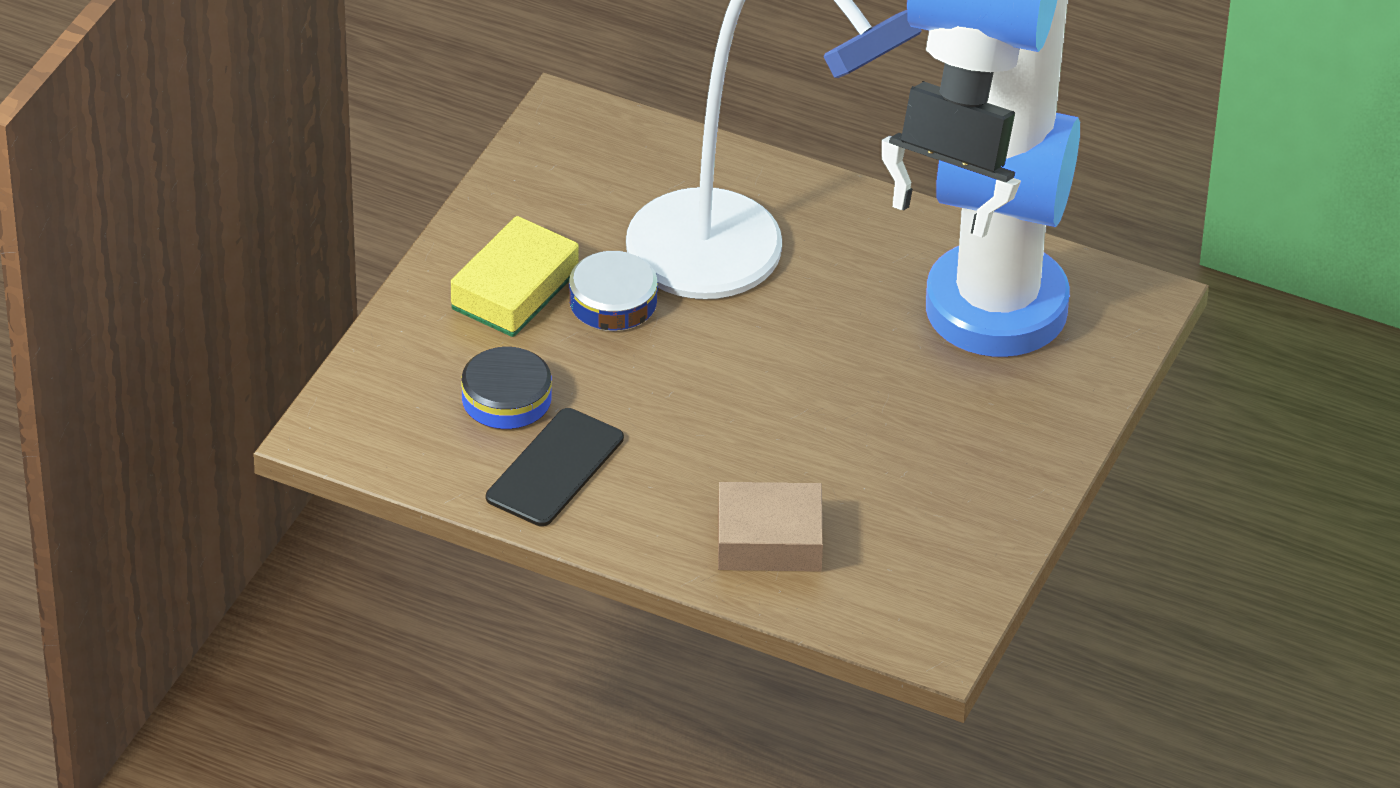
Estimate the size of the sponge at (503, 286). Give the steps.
Physical size ≈ 12.1 cm
Opposite edges: (472, 318), (556, 234)
Size in pixels = √((556 - 472)² + (318 - 234)²) = 119 px
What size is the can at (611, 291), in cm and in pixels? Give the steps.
Physical size ≈ 8.4 cm
Opposite edges: (569, 291), (656, 291)
Size in pixels = 656 - 569 = 87 px
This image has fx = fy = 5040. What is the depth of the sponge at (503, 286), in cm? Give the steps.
Distance from the camera = focal length · physical size / size in pixels = 5040 · 12.1 / 119 = 512.5 cm
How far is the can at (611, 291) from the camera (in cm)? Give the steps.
Distance from the camera = focal length · physical size / size in pixels = 5040 · 8.4 / 87 = 486.6 cm
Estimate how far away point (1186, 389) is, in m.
5.722
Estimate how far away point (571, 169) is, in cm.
503.6
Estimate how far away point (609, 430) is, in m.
4.758
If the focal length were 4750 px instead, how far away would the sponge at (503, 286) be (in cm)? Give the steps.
Distance from the camera = focal length · physical size / size in pixels = 4750 · 12.1 / 119 = 483.0 cm
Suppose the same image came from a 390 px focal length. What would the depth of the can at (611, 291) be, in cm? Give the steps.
Distance from the camera = focal length · physical size / size in pixels = 390 · 8.4 / 87 = 37.7 cm
